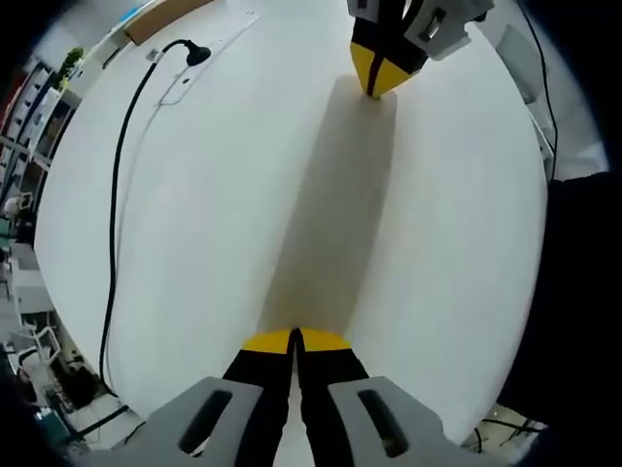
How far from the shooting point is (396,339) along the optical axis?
140mm

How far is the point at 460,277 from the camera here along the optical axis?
0.461ft

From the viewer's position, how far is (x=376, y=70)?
0.331 ft

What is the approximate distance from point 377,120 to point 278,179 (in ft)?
0.339

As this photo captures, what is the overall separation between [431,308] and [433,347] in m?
0.040

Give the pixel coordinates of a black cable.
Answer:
[115,185]

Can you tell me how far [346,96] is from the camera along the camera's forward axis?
0.519ft

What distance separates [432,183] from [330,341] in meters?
0.152

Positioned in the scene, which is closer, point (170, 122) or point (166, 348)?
point (166, 348)

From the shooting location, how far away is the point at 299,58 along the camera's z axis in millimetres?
171

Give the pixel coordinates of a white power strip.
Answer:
(194,73)

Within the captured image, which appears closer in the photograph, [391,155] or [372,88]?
[372,88]

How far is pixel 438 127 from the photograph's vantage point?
15.4cm

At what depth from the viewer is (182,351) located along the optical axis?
0.485 feet

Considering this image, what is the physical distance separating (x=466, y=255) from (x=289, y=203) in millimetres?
165

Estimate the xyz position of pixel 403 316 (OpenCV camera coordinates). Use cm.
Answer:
(8.1, 6.5, 14.1)

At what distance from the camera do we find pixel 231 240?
0.155 meters

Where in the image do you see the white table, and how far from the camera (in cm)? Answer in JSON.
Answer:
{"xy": [224, 214], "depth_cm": 15.7}

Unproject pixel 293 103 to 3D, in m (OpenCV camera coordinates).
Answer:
(-0.009, -0.123, 0.164)
